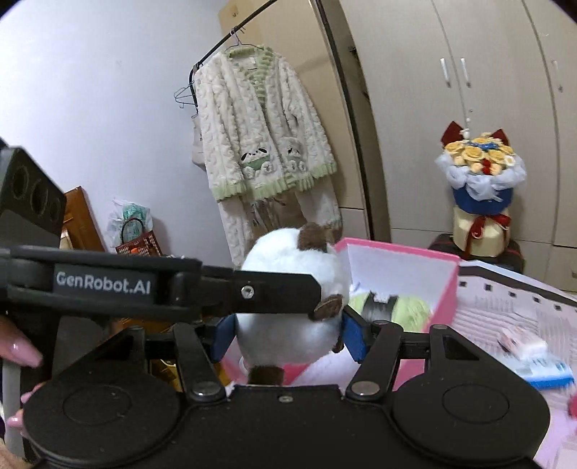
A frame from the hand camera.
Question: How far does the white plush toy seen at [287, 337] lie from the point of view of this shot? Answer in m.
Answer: 0.126

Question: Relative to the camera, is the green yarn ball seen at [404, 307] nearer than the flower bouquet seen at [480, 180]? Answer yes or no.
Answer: yes

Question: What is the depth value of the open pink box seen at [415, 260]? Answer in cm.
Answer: 36.7

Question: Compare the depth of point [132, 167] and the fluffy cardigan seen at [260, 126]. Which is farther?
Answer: point [132, 167]

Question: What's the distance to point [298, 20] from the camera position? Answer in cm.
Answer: 93.2

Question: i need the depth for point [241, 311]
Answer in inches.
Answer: 4.0

